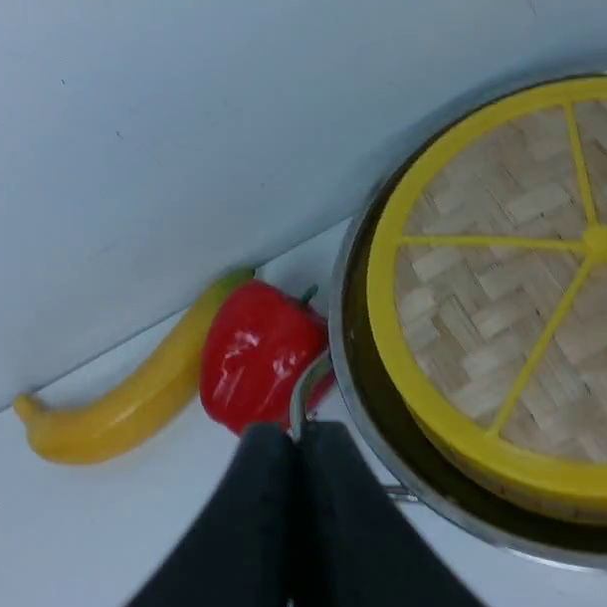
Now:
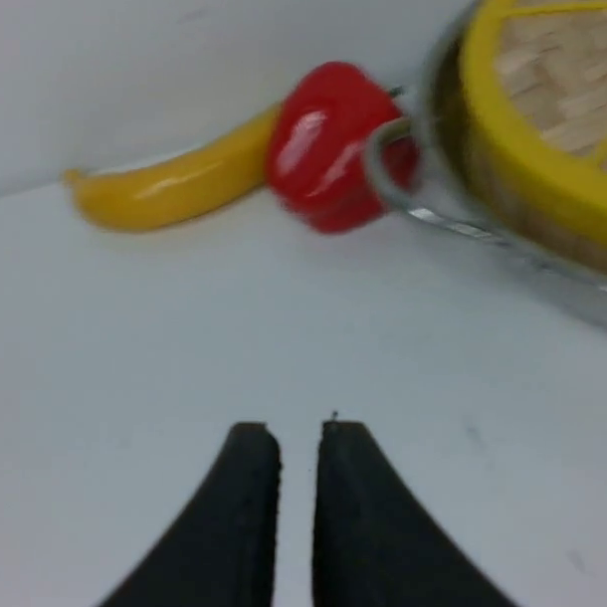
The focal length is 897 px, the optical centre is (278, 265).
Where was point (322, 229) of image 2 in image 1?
hidden
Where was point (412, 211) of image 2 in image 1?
hidden
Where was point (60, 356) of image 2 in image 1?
out of view
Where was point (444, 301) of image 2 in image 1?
hidden
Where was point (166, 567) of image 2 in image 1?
on the gripper
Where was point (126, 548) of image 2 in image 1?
out of view
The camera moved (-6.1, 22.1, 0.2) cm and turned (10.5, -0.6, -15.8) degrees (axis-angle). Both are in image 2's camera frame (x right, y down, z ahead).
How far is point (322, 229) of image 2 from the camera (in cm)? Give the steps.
Match in image 1: hidden, so can't triangulate
Estimated depth ≈ 48.6 cm
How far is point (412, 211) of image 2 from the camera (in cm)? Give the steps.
Match in image 1: hidden, so can't triangulate
Estimated depth ≈ 39.1 cm
